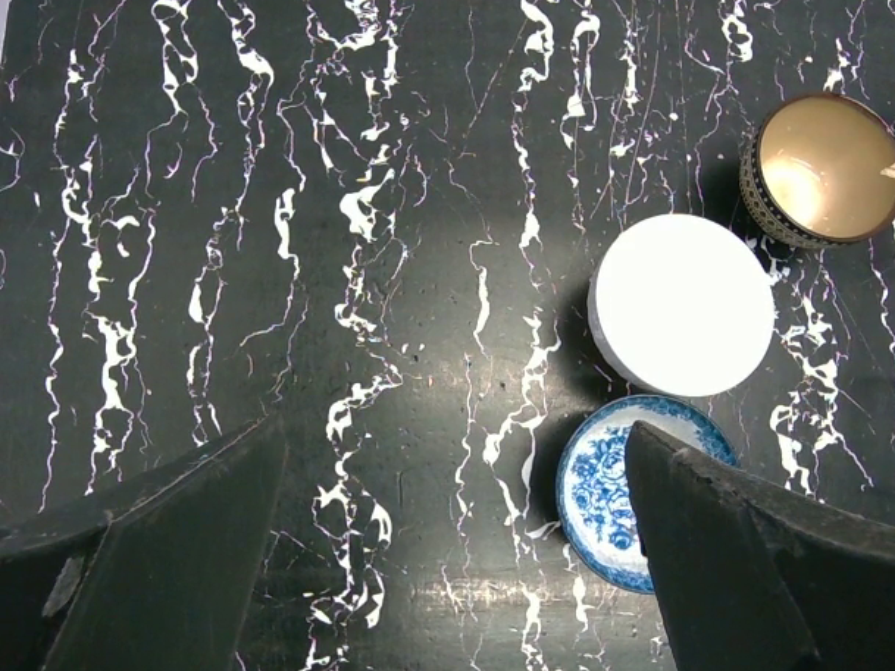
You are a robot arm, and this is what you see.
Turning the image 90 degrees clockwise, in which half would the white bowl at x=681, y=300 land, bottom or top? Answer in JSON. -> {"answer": "bottom"}
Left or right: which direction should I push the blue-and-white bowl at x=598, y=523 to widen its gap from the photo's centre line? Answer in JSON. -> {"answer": "right"}
